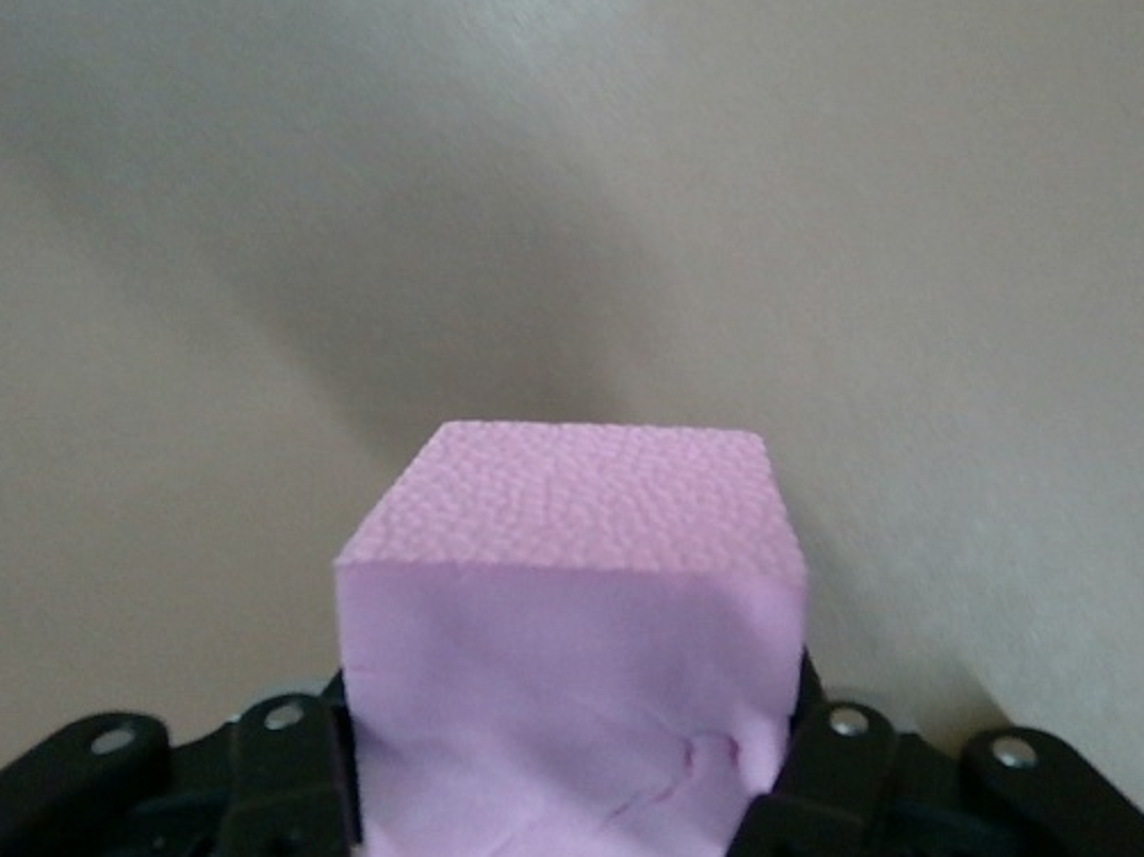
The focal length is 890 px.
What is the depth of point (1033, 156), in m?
0.24
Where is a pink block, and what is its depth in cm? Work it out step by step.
Pixel: (573, 600)
Edges: (342, 645), (801, 645)
Span in the image = 801 - 342 = 459 px
Physical span ≈ 5.9 cm
Depth = focal length · physical span / span in the image = 890 · 5.9 / 459 = 11.4 cm
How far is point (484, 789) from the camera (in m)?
0.12
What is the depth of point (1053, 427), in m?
0.25
